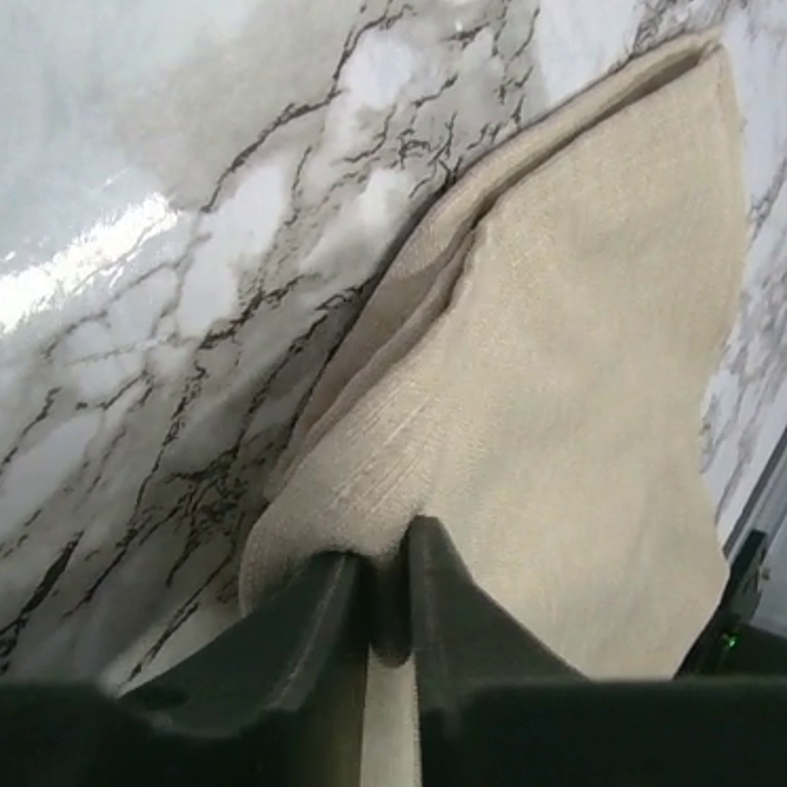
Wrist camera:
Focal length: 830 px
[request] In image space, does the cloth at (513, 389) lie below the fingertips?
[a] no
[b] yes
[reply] [a] no
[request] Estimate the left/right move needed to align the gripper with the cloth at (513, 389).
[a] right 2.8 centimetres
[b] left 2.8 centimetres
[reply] [a] right 2.8 centimetres
